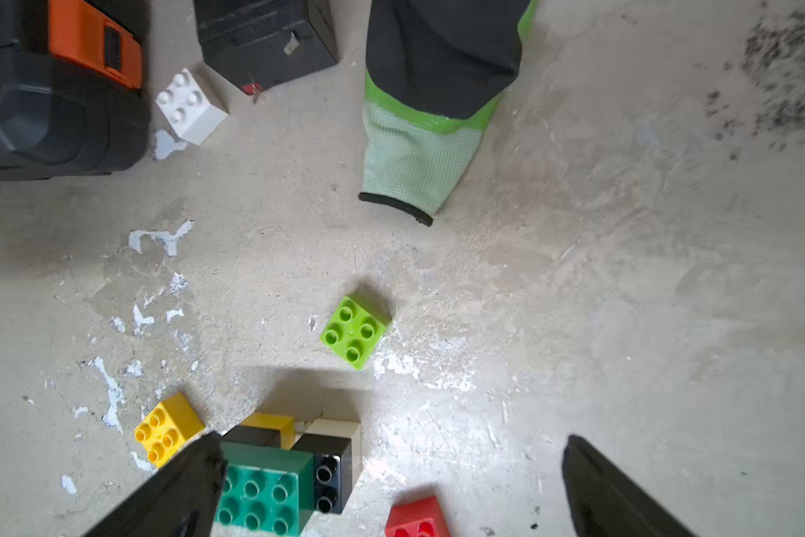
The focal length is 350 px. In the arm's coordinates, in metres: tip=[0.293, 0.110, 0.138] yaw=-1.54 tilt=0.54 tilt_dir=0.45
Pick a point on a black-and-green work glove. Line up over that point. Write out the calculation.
Black-and-green work glove: pixel (444, 43)
Spot straight below the gripper: (434, 348)
Error right in the picture ≈ 0.007 m
Error up in the picture ≈ 0.167 m
Picture right, in the arm's axes = (cos(yaw), sin(yaw)) = (cos(-1.54), sin(-1.54)) = (0.031, -1.000)
Picture up, in the arm's axes = (-sin(yaw), cos(yaw)) = (1.000, 0.031)
Move = error right × picture right + error up × picture up = 0.007 × (0.031, -1.000) + 0.167 × (1.000, 0.031) = (0.167, -0.002) m
Goal = tip + move = (0.293, 0.110) + (0.167, -0.002) = (0.460, 0.108) m
Distance to move = √(0.167² + (-0.002)²) = 0.167 m
Lined up before moving (within 0.02 m)? 0.167 ≥ 0.02, so no
